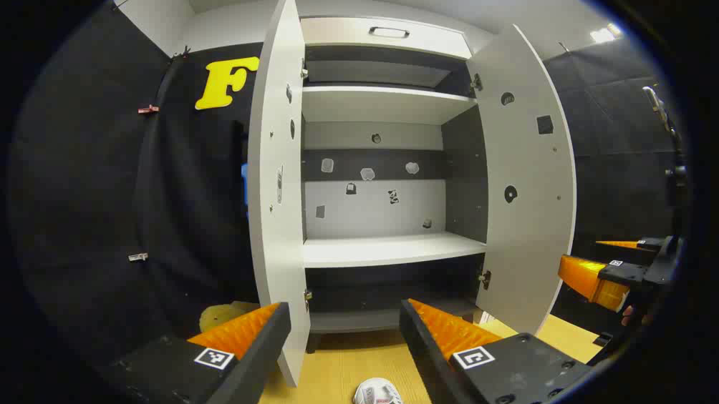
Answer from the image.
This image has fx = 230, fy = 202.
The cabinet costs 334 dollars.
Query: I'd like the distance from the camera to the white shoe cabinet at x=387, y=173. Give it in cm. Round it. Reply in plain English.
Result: It's about 77 centimeters away.
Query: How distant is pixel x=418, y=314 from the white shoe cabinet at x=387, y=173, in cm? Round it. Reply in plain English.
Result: I get 68 centimeters.
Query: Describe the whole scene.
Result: A tall white cabinet stands with both doors open, showing mostly empty shelves and small dark and grey patches on its back and doors. Black curtains hang on both sides, with a yellow letter on the left. Orange gripper fingers reach in from the bottom, above a light wood-look floor and a white shoe.
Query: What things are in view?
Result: Open cabinet, yellow letter, black curtains, orange-tipped gripper, white shoe
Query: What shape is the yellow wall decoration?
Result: The letter F
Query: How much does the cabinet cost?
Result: The cabinet costs 334 dollars.
